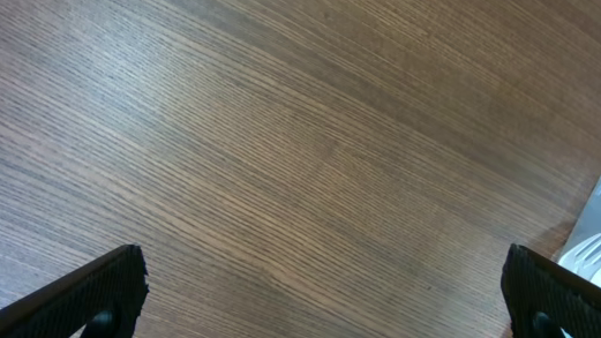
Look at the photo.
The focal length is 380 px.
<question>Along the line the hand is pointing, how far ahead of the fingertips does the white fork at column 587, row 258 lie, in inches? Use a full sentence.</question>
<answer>Along the tool axis, the white fork at column 587, row 258 sits beyond the tool tip by 5.8 inches.</answer>
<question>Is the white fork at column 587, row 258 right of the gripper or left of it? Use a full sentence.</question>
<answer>From the hand's current position, the white fork at column 587, row 258 is to the right.</answer>
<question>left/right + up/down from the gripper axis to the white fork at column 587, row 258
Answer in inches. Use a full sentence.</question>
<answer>It's 8.1 inches to the right and 5.8 inches down in the gripper's frame.</answer>
